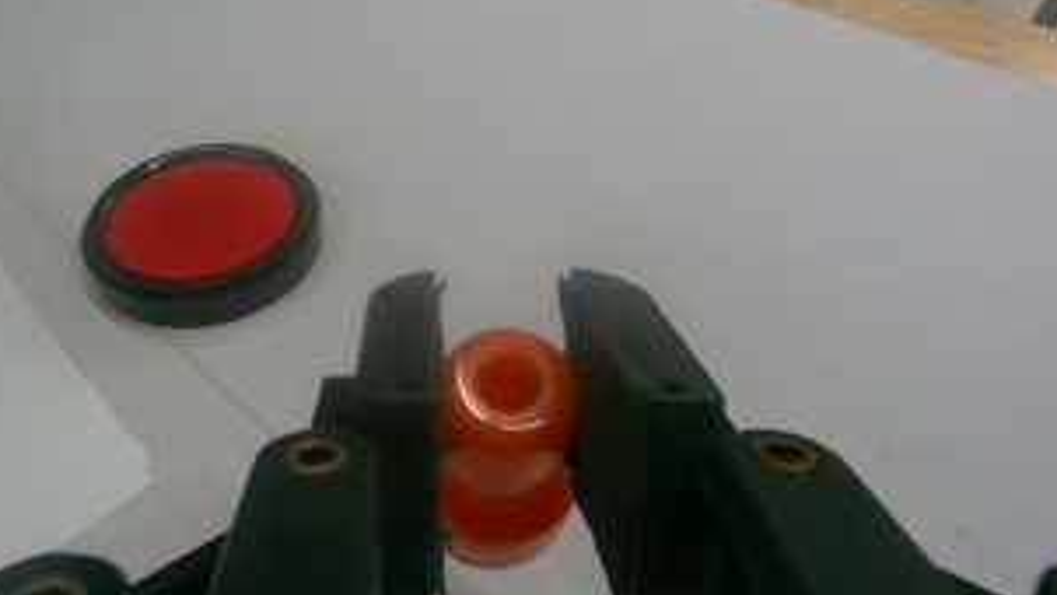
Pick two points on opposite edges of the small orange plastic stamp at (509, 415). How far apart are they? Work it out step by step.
True span ≈ 3.1 cm
Edges: (505, 566), (512, 331)
Span in pixels = √((512 - 505)² + (566 - 331)²) = 235 px
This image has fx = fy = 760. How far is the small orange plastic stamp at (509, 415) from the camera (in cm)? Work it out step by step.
Depth = focal length × true span / span in pixels = 760 × 3.1 / 235 = 10.0 cm
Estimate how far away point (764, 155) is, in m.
0.255
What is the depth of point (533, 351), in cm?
9.6
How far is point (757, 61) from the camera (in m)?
0.299
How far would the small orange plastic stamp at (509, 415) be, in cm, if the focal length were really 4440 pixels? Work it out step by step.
Depth = focal length × true span / span in pixels = 4440 × 3.1 / 235 = 58.6 cm
